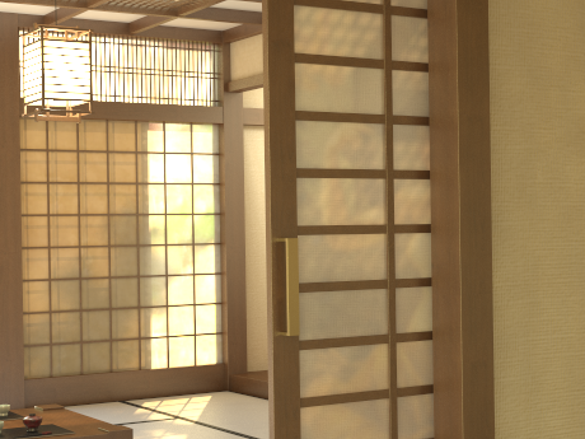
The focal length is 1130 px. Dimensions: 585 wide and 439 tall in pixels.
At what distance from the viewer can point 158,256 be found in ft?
29.9

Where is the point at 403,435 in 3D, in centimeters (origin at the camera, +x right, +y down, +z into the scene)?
(37, 72, 378)

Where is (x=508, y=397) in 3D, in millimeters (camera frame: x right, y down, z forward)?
(723, 601, 3864)

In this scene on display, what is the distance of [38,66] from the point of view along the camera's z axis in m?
4.55

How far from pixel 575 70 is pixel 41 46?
2.06 m

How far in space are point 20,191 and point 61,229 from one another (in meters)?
0.44

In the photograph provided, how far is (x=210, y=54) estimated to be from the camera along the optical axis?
9422mm

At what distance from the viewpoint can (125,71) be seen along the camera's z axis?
29.5 ft

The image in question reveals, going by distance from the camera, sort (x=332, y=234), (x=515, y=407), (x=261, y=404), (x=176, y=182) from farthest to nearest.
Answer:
(x=176, y=182)
(x=261, y=404)
(x=515, y=407)
(x=332, y=234)

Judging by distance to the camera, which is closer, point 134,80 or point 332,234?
point 332,234

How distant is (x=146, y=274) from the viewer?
9.05m

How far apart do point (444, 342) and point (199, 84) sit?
595cm

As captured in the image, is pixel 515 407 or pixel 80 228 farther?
pixel 80 228

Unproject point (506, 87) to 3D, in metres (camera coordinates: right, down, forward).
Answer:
(0.72, -0.44, 3.88)

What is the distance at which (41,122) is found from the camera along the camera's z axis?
337 inches

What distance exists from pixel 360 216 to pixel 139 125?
220 inches

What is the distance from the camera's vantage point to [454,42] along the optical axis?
3704 millimetres

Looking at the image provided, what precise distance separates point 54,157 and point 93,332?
1412 mm

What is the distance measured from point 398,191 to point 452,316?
44 cm

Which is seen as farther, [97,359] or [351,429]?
[97,359]

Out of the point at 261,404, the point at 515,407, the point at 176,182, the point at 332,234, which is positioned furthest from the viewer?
the point at 176,182

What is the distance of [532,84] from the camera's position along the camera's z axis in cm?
395

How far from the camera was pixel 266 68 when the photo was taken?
3.50 m
